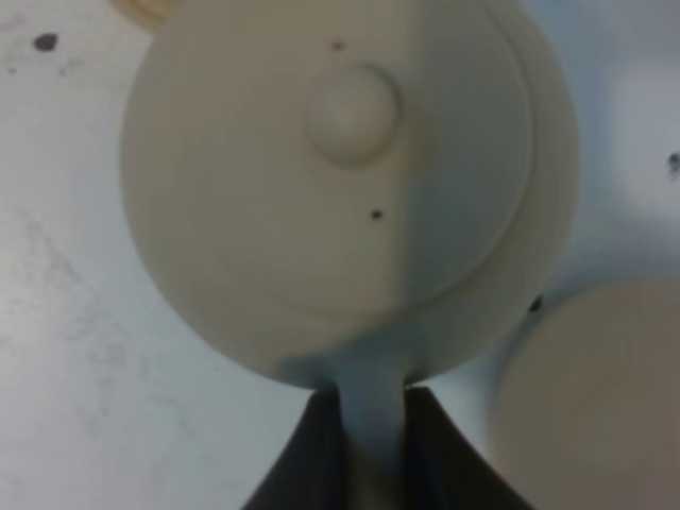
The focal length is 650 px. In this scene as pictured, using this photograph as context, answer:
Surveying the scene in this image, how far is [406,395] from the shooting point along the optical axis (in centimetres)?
11.1

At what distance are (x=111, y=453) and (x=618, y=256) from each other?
195 millimetres

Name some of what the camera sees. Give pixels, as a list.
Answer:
- brown teapot [340,181]

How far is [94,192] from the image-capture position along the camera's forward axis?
0.206 metres

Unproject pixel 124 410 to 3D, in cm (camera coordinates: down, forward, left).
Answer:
(5.1, 21.5, 7.2)

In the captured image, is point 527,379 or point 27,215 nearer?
point 27,215

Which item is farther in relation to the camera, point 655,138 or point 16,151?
point 655,138

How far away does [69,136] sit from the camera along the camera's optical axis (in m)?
0.203

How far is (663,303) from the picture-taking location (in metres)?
0.248

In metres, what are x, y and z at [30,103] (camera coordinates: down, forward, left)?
(-0.047, 0.200, 0.096)

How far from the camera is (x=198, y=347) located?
0.716 ft

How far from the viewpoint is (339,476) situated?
0.097m

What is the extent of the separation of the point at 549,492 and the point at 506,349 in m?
0.056

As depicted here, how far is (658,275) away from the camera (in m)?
0.251

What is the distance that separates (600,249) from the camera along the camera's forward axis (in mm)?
246

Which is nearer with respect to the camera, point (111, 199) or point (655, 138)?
point (111, 199)

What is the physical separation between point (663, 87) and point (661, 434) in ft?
0.432

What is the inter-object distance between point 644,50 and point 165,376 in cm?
20.7
